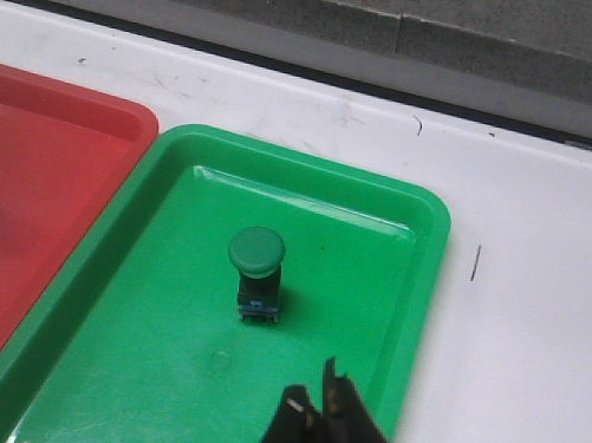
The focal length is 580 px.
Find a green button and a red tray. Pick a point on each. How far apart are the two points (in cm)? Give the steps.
Green button: pixel (257, 247), depth ≈ 38.4 cm
Red tray: pixel (38, 150), depth ≈ 52.1 cm
Offset across the image ≈ 22.5 cm
Depth offset = 52.1 - 38.4 = 13.7 cm
Straight-line distance = √(offset across the image² + depth offset²) = √(22.5² + 13.7²) = 26.3 cm
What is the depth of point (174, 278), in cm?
45.4
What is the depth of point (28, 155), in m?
0.518
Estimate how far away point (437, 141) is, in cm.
55.7
